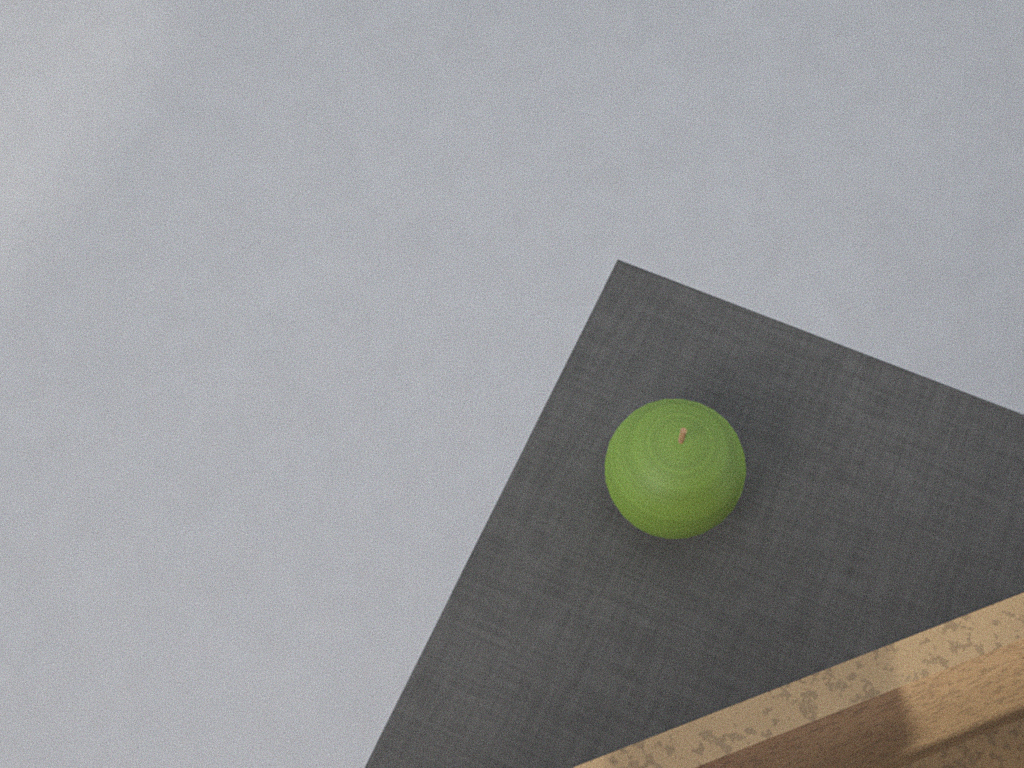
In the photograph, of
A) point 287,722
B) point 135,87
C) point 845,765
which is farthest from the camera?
point 135,87

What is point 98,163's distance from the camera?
1615 millimetres

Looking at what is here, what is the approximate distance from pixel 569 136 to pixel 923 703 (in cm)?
117.5

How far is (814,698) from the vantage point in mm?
474

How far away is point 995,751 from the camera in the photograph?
634mm

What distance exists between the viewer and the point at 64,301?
1539 mm

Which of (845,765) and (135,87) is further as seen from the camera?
(135,87)

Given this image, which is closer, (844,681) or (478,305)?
(844,681)

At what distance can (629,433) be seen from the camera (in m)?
0.651

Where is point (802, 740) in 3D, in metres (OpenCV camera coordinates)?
(0.092, 0.113, 0.493)

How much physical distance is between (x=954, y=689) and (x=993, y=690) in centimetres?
4.0

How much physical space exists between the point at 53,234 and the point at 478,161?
1.443 feet

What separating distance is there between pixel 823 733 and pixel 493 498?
37.53 inches

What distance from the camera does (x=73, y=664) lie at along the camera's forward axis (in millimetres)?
1369

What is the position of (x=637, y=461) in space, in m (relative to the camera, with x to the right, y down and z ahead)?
(0.052, 0.032, 0.642)

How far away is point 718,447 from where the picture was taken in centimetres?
64.3

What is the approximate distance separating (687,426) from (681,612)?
0.083 meters

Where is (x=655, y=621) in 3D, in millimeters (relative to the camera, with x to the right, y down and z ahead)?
(61, 101, 663)

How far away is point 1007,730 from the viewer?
63.8 cm

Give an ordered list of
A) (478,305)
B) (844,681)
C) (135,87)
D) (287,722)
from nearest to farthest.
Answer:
(844,681) → (287,722) → (478,305) → (135,87)

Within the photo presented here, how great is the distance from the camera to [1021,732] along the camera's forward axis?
0.638m

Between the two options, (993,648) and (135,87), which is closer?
(993,648)

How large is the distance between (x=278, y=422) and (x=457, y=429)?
17.1 cm
